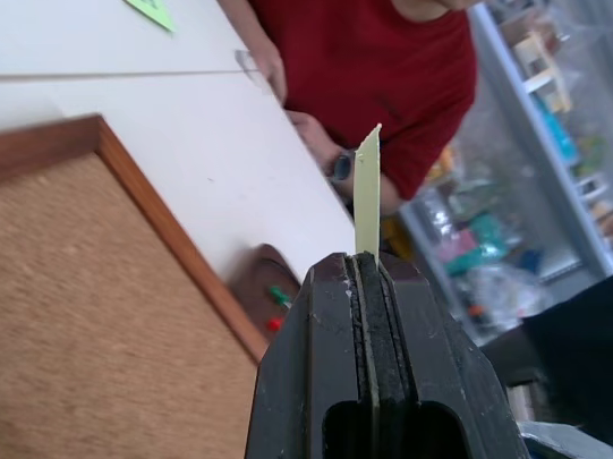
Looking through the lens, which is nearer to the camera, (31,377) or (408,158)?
(31,377)

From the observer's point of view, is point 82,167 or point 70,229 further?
point 82,167

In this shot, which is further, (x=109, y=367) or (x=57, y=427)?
(x=109, y=367)

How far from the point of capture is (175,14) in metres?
0.41

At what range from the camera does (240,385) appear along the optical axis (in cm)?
22.2

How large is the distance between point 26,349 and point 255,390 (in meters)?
0.11

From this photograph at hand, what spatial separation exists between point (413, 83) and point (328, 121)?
0.525 ft

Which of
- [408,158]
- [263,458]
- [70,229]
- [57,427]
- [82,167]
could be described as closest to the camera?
[263,458]

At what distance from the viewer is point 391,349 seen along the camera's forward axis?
0.06 meters

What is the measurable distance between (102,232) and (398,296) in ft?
0.52

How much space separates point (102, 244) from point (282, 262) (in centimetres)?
16.9

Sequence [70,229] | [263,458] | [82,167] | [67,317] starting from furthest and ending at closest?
[82,167] → [70,229] → [67,317] → [263,458]

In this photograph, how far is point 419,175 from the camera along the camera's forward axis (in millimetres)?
864

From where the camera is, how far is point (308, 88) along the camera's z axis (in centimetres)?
71.4

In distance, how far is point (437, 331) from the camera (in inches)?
2.60

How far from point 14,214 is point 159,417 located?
92 millimetres

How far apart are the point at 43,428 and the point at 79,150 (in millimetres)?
122

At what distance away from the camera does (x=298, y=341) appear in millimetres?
69

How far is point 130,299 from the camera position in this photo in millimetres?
188

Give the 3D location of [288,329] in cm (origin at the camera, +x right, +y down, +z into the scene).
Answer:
(-0.3, 1.6, 7.4)

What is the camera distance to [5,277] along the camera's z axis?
0.15 m

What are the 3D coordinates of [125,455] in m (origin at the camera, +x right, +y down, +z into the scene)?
(-0.062, 0.078, 0.153)

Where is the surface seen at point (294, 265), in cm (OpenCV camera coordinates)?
(-1.1, 3.1, 38.8)
